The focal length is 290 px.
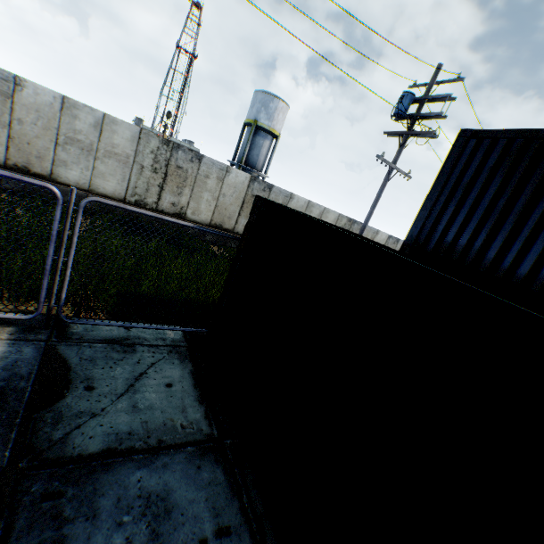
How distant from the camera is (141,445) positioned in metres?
3.23

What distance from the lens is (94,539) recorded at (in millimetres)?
2344

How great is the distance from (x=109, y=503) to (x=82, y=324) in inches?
111

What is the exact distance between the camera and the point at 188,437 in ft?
11.6

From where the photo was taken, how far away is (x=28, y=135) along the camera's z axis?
970 cm

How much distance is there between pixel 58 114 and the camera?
9.83m

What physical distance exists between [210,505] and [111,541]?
2.98ft

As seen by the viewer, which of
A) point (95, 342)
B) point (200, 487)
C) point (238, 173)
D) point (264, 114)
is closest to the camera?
point (200, 487)

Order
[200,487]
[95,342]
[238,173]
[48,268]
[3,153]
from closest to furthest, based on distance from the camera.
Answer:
[200,487]
[48,268]
[95,342]
[3,153]
[238,173]

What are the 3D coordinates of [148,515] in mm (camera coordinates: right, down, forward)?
(-1149, 2258, 2638)

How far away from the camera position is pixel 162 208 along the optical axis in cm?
1247

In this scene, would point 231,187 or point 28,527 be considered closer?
point 28,527

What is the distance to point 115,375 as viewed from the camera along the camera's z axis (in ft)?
13.3

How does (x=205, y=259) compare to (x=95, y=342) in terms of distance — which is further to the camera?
(x=205, y=259)

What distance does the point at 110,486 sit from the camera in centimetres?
274

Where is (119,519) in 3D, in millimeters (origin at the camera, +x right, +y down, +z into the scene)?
(-1356, 2205, 2531)

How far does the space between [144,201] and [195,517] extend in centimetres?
1168

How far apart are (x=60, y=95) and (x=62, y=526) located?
12109 millimetres

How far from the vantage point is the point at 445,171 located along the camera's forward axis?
6573 millimetres

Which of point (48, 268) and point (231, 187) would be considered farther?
point (231, 187)

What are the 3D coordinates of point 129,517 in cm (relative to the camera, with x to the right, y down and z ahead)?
(-129, 222, 257)

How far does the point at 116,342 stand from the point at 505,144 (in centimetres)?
820

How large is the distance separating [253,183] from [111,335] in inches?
420
